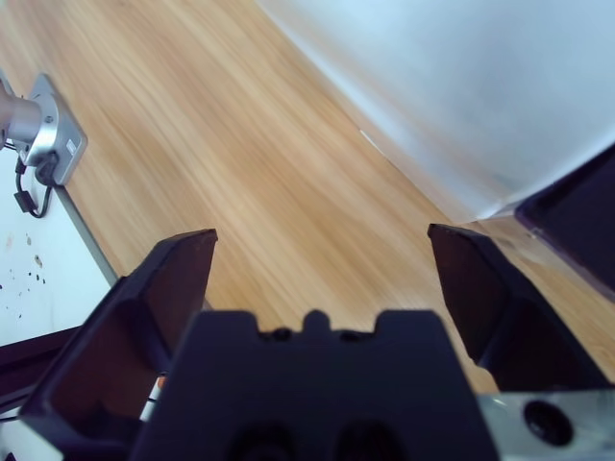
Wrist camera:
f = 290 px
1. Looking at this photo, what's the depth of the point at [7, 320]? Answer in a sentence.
That's 57.9 centimetres.
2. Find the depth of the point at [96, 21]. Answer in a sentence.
It's about 41.8 centimetres away.
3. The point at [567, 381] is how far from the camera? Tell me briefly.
Looks like 6.3 centimetres.
